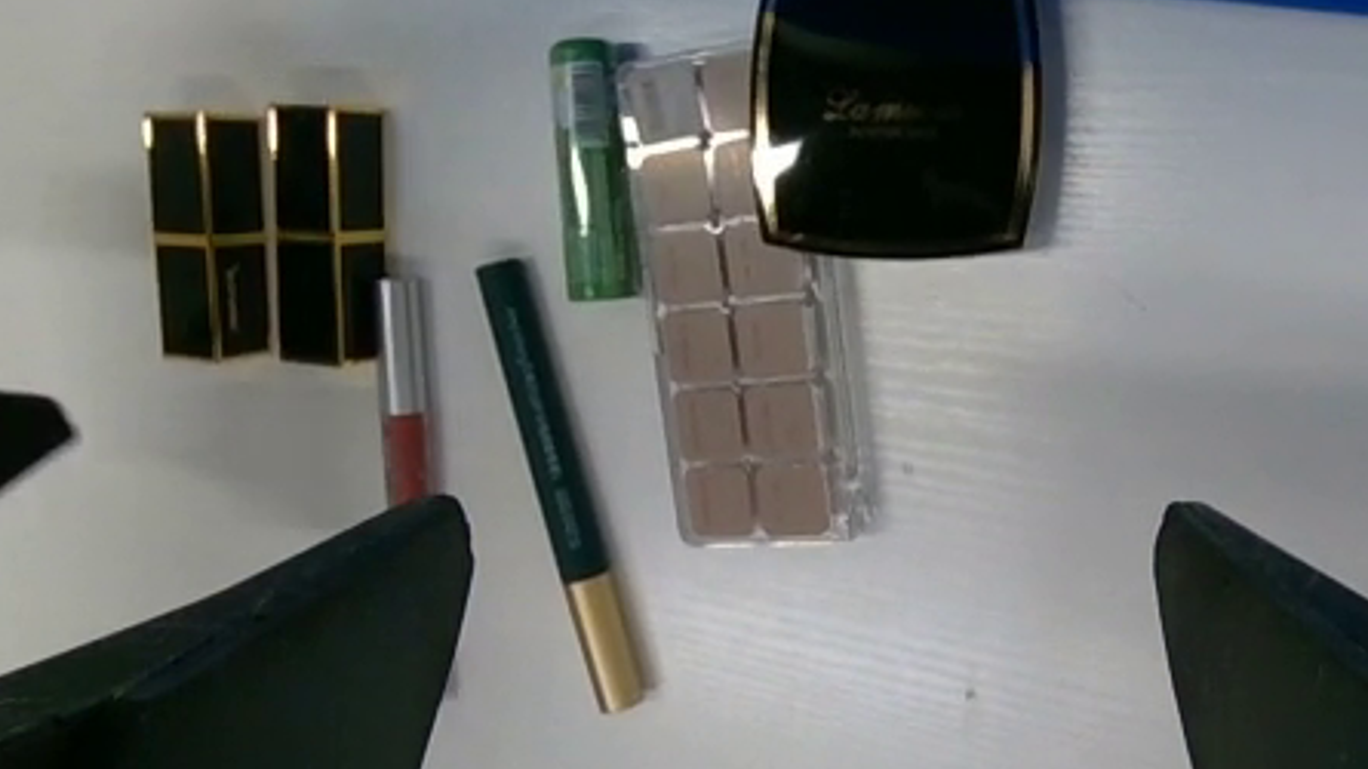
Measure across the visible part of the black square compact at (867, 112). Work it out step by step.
Real size ≈ 6.5 cm
Edges: (754, 112), (1040, 112)
Size in the image = 1040 − 754 = 286 px
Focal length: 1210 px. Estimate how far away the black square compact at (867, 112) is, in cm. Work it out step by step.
Distance = focal length × real size / size in the image = 1210 × 6.5 / 286 = 27.5 cm
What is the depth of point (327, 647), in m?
0.112
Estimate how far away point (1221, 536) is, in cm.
12.7
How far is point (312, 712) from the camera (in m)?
0.109
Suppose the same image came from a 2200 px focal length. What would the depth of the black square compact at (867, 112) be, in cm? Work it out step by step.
Distance = focal length × real size / size in the image = 2200 × 6.5 / 286 = 50.0 cm
